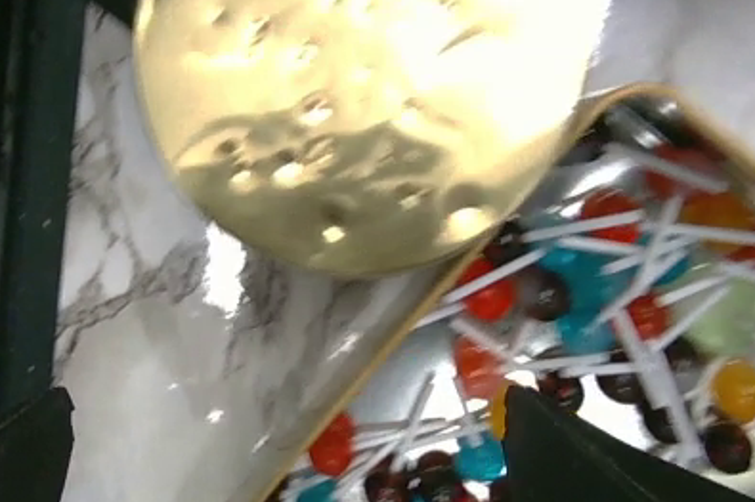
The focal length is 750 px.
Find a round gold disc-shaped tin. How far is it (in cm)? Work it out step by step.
Position in the image: (367, 37)
Edges: (136, 61), (587, 61)
Size in pixels = 587 − 136 = 451 px
Physical size ≈ 8.1 cm
Distance from the camera = focal length × physical size ÷ size in pixels = 750 × 8.1 ÷ 451 = 13.5 cm
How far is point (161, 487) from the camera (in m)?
0.239
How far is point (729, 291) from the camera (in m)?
0.187
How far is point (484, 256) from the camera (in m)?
0.198
